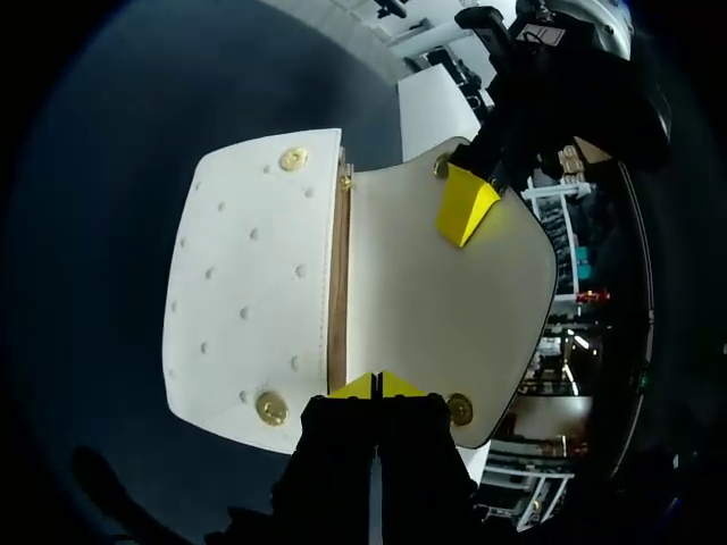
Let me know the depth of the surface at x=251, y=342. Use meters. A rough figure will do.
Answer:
Around 0.13 m.
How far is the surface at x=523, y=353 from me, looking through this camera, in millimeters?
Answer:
95 mm from the camera.
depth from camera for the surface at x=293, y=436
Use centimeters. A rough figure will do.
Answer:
I'd estimate 12 cm.
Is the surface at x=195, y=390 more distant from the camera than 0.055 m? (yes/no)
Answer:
Yes
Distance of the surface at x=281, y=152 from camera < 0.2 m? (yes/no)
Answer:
Yes
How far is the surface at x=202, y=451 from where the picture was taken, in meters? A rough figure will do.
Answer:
Somewhere near 0.15 m.
